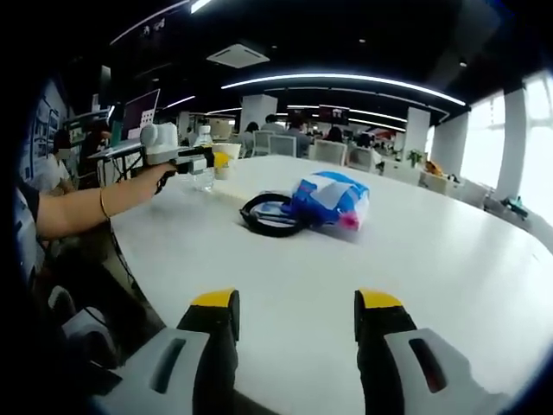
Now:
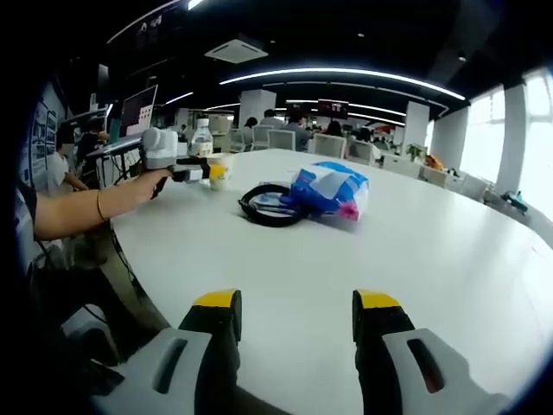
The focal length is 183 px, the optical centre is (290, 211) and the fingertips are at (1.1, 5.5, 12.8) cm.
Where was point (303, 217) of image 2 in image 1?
[304, 227]
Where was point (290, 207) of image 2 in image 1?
[291, 216]
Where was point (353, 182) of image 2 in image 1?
[354, 193]
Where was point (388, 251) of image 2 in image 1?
[388, 260]
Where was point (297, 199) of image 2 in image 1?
[298, 209]
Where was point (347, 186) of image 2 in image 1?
[348, 196]
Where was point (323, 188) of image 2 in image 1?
[324, 199]
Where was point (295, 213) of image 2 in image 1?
[297, 223]
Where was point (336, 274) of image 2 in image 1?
[336, 284]
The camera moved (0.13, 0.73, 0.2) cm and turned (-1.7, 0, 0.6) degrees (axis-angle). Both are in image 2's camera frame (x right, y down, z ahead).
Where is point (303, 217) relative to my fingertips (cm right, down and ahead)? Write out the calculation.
In image 1: (304, 227)
Lens distortion: small
Corrected for the turn = (304, 227) rotated by (1.7, 0, -0.6) degrees = (304, 221)
Parallax in y = 221 - 217 = 4 px, too small to triangulate
Depth ≈ 32.0 cm
Right of the camera = (x - centre x) · depth / focal length = (303 - 290) · 32.0 / 183 = 2.3 cm
Down from the camera = (y - centre y) · depth / focal length = (217 - 211) · 32.0 / 183 = 1.0 cm
Offset = (right, down, depth) - fingertips = (2.3, 1.0, 32.0) - (1.1, 5.5, 12.8) = (1.2, -4.5, 19.2) cm
Is that point where the fingertips would close? no
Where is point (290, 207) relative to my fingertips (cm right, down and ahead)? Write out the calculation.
In image 1: (291, 216)
Lens distortion: small
Corrected for the turn = (291, 216) rotated by (1.7, 0, -0.6) degrees = (291, 211)
Parallax in y = 211 - 207 = 4 px, too small to triangulate
Depth ≈ 34.3 cm
Right of the camera ≈ 0.1 cm
Down from the camera ≈ -0.9 cm
Offset = (right, down, depth) - fingertips = (0.1, -0.9, 34.3) - (1.1, 5.5, 12.8) = (-1.0, -6.4, 21.5) cm
Is that point where the fingertips would close? no
